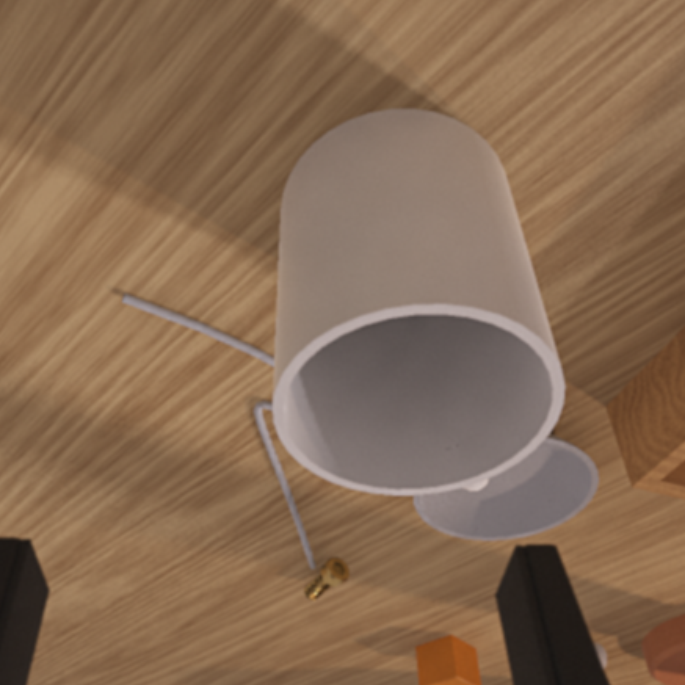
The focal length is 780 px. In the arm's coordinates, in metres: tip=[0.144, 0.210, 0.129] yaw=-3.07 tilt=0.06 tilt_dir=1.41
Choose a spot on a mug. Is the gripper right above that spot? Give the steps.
Mug: pixel (402, 253)
Going straight down, the gripper lands at: (291, 80)
Error right in the picture ≈ 0.029 m
Error up in the picture ≈ -0.008 m
Picture right, in the arm's axes = (cos(yaw), sin(yaw)) = (cos(-3.07), sin(-3.07)) = (-0.997, -0.072)
Picture up, in the arm's axes = (-sin(yaw), cos(yaw)) = (0.072, -0.997)
Move = error right × picture right + error up × picture up = 0.029 × (-0.997, -0.072) + (-0.008) × (0.072, -0.997) = (-0.029, 0.006) m
Goal = tip + move = (0.144, 0.210) + (-0.029, 0.006) = (0.115, 0.216) m
Distance to move = √((-0.029)² + 0.006²) = 0.030 m
Lined up (within 0.02 m)? 0.030 ≥ 0.02, so no
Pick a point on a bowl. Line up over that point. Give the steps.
Bowl: pixel (518, 496)
Going straight down, the gripper lands at: (291, 80)
Error right in the picture ≈ 0.120 m
Error up in the picture ≈ -0.204 m
Picture right, in the arm's axes = (cos(yaw), sin(yaw)) = (cos(-3.07), sin(-3.07)) = (-0.997, -0.072)
Picture up, in the arm's axes = (-sin(yaw), cos(yaw)) = (0.072, -0.997)
Move = error right × picture right + error up × picture up = 0.120 × (-0.997, -0.072) + (-0.204) × (0.072, -0.997) = (-0.134, 0.195) m
Goal = tip + move = (0.144, 0.210) + (-0.134, 0.195) = (0.010, 0.405) m
Distance to move = √((-0.134)² + 0.195²) = 0.237 m
Lined up before moving (within 0.02 m)? 0.237 ≥ 0.02, so no
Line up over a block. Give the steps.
Block: pixel (447, 668)
Going straight down, the gripper lands at: (291, 80)
Error right in the picture ≈ 0.113 m
Error up in the picture ≈ -0.376 m
Picture right, in the arm's axes = (cos(yaw), sin(yaw)) = (cos(-3.07), sin(-3.07)) = (-0.997, -0.072)
Picture up, in the arm's axes = (-sin(yaw), cos(yaw)) = (0.072, -0.997)
Move = error right × picture right + error up × picture up = 0.113 × (-0.997, -0.072) + (-0.376) × (0.072, -0.997) = (-0.140, 0.367) m
Goal = tip + move = (0.144, 0.210) + (-0.140, 0.367) = (0.004, 0.577) m
Distance to move = √((-0.140)² + 0.367²) = 0.393 m
Lined up before moving (within 0.02 m)? 0.393 ≥ 0.02, so no
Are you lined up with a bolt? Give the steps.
Bolt: pixel (328, 577)
Going straight down, the gripper lands at: (291, 80)
Error right in the picture ≈ 0.029 m
Error up in the picture ≈ -0.276 m
Picture right, in the arm's axes = (cos(yaw), sin(yaw)) = (cos(-3.07), sin(-3.07)) = (-0.997, -0.072)
Picture up, in the arm's axes = (-sin(yaw), cos(yaw)) = (0.072, -0.997)
Move = error right × picture right + error up × picture up = 0.029 × (-0.997, -0.072) + (-0.276) × (0.072, -0.997) = (-0.049, 0.273) m
Goal = tip + move = (0.144, 0.210) + (-0.049, 0.273) = (0.095, 0.483) m
Distance to move = √((-0.049)² + 0.273²) = 0.277 m
Lined up (within 0.02 m)? 0.277 ≥ 0.02, so no
